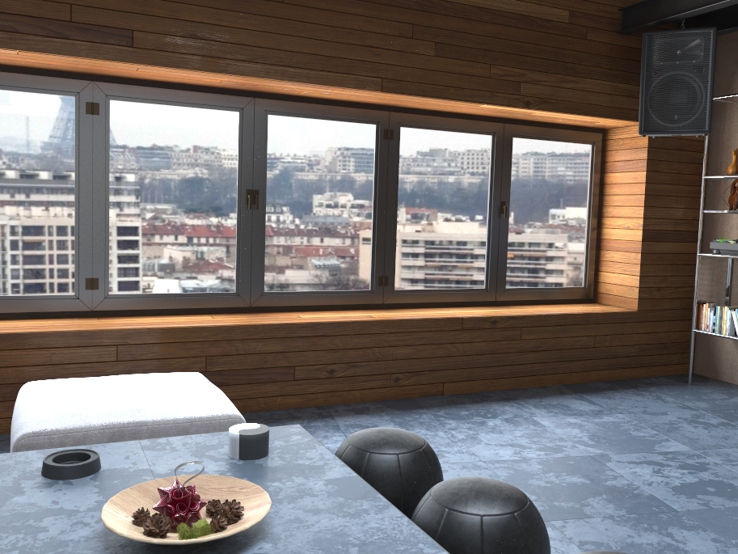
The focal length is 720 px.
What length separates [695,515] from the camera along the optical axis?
9.75 feet

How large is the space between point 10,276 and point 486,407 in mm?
2946

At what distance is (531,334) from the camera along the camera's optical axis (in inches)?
200

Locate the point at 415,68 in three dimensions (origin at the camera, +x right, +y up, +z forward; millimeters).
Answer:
(292, 1320, 4521)

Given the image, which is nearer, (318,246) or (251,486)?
(251,486)

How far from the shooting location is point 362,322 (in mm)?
4534

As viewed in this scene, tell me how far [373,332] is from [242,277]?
0.92m

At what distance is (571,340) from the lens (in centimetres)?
525

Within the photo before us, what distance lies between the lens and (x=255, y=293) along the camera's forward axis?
15.4ft

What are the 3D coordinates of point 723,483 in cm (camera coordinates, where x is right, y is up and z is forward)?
(166, -97, 335)

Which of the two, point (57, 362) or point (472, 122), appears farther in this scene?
point (472, 122)

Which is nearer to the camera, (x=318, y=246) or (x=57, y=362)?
(x=57, y=362)

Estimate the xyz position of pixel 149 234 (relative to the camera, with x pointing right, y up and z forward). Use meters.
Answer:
(-1.34, 0.26, 4.41)

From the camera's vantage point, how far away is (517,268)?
5564 mm

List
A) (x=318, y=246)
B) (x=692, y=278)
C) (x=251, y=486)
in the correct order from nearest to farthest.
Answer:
(x=251, y=486) → (x=318, y=246) → (x=692, y=278)

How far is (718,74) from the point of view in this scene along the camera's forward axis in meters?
5.57

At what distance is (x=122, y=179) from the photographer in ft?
14.1

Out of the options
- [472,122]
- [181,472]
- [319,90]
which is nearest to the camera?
[181,472]

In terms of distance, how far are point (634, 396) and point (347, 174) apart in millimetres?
2513

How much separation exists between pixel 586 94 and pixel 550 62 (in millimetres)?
382

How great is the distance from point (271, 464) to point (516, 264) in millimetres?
3715

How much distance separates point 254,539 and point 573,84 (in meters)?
4.24

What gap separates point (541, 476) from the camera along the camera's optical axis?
3368 mm
